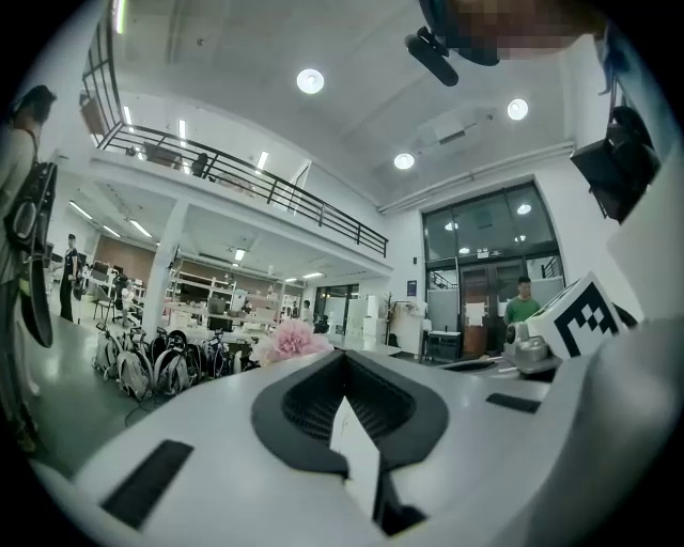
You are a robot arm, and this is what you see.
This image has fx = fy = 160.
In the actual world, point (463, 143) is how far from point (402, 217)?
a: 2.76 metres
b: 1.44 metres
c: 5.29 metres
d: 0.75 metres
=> a
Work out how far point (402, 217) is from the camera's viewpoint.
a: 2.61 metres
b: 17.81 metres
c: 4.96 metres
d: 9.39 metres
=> c
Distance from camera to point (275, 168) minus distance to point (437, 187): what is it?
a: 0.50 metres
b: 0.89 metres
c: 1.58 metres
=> b
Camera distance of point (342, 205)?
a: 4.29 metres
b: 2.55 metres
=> a
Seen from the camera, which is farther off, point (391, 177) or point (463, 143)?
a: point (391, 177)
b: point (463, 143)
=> a
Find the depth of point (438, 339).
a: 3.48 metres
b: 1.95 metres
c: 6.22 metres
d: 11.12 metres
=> a
